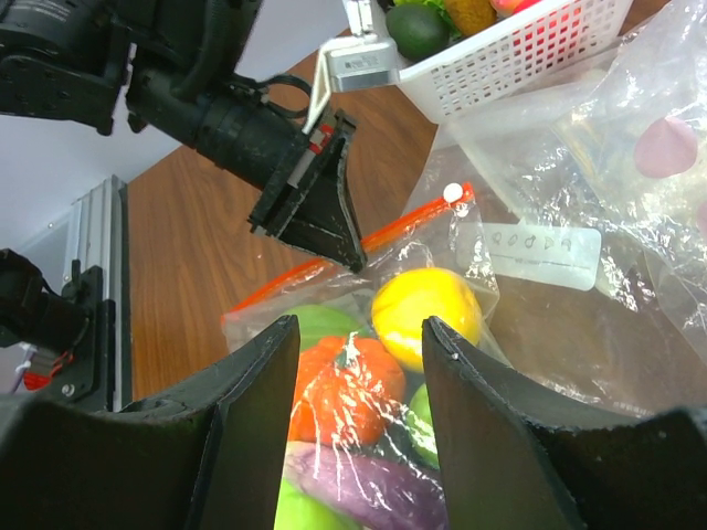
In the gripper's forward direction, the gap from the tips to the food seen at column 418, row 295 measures 10cm.
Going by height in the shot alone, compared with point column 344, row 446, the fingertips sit higher.
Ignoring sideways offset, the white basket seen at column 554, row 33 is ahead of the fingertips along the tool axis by 31cm.
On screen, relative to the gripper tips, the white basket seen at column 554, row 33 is higher.
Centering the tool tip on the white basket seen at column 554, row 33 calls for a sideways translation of 17cm to the right.
